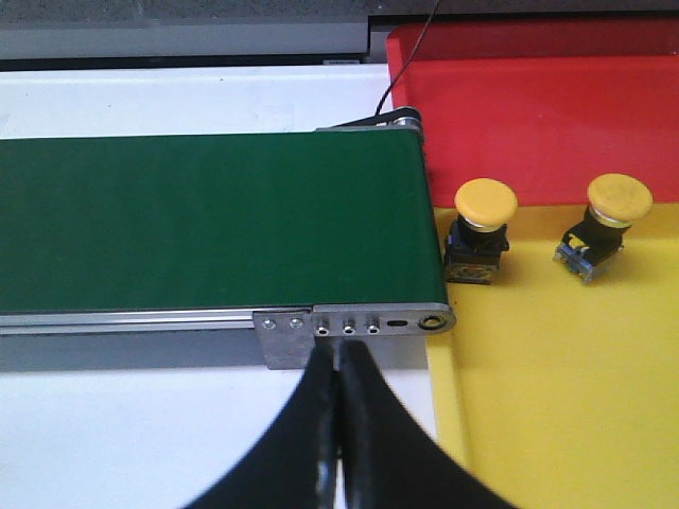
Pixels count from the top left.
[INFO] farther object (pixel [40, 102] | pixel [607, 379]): pixel [40, 102]
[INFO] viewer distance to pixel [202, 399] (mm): 333
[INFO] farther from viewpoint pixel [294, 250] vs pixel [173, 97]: pixel [173, 97]
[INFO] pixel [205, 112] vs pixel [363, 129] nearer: pixel [363, 129]
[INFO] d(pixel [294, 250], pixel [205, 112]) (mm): 264
